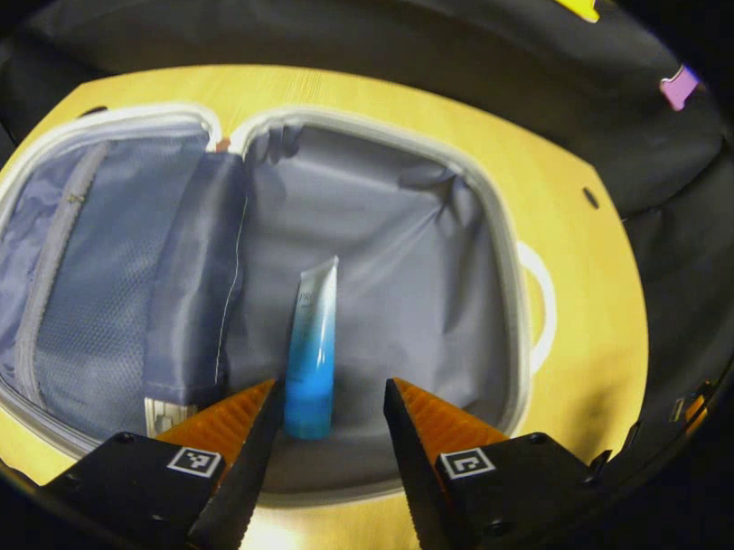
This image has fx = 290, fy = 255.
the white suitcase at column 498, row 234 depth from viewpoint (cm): 21
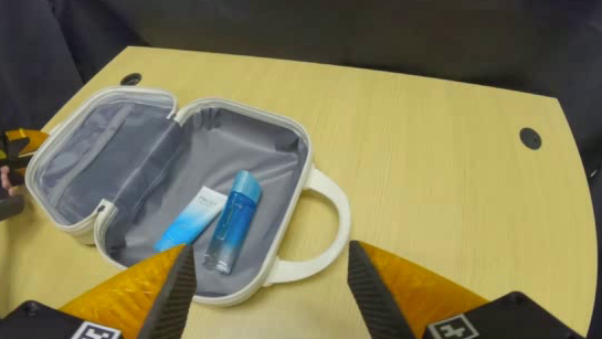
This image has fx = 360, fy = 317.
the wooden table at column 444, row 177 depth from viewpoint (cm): 52
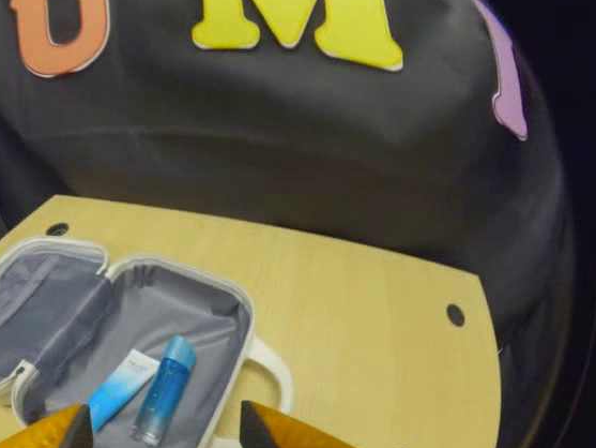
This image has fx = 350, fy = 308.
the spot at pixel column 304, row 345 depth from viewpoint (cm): 46
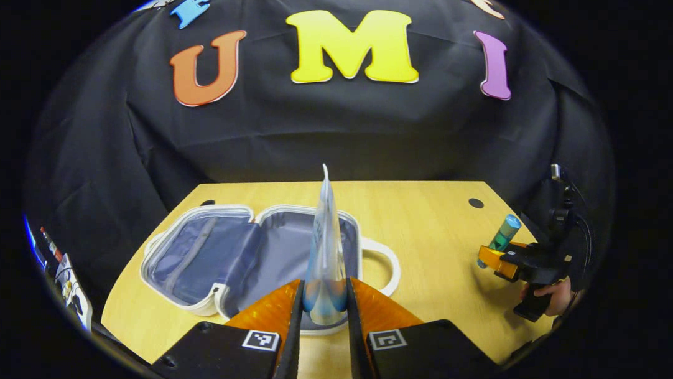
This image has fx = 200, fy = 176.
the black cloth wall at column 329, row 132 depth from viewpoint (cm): 53
